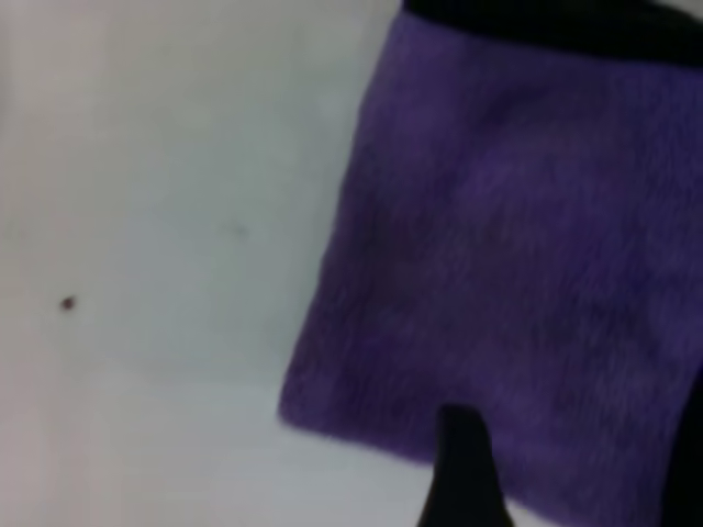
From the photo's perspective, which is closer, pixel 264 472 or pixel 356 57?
pixel 356 57

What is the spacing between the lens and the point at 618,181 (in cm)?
16.4

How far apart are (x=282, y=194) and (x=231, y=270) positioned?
0.027 metres

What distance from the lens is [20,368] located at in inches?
8.27

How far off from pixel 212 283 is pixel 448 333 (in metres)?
0.070

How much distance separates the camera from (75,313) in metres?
0.204

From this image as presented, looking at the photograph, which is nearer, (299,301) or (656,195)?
(656,195)

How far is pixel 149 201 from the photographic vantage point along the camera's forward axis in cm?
19.4

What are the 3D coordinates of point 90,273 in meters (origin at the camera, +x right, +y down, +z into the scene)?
(-0.076, 0.001, 0.200)

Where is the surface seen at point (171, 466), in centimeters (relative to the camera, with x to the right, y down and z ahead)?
(-5.3, 6.1, 20.7)

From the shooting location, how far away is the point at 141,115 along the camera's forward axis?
0.622 ft

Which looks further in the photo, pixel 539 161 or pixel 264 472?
pixel 264 472

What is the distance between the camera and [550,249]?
16.8 cm

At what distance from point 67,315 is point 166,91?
7.4cm

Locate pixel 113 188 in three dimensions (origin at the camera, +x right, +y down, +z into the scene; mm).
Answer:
(-67, -24, 195)

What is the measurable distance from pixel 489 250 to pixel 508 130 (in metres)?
0.030

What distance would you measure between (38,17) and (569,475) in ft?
0.624

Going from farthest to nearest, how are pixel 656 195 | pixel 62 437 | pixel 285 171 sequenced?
1. pixel 62 437
2. pixel 285 171
3. pixel 656 195

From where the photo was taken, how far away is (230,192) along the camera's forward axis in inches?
7.45

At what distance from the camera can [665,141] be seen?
0.528 ft

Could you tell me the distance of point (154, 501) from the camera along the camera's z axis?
0.211m

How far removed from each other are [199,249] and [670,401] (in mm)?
132

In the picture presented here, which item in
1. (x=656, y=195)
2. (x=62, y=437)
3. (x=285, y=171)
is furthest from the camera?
(x=62, y=437)
